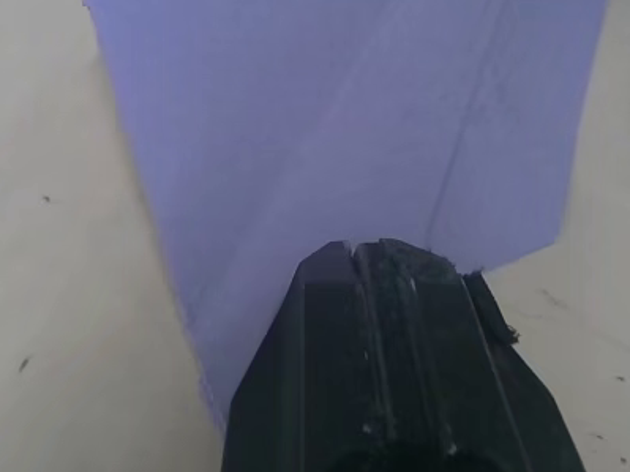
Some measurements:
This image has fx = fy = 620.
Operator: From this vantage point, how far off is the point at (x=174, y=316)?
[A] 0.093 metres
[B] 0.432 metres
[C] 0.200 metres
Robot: [A]
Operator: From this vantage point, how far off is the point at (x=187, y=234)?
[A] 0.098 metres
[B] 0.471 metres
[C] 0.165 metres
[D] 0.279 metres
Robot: [A]
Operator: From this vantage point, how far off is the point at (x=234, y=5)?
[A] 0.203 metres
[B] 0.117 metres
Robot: [B]
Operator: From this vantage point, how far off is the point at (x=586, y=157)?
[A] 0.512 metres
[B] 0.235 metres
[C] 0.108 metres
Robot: [C]
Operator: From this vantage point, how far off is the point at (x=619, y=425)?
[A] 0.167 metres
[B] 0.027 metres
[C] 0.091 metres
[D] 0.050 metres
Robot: [C]
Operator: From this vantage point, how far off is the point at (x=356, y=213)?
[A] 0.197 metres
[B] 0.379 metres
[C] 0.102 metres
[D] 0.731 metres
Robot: [C]
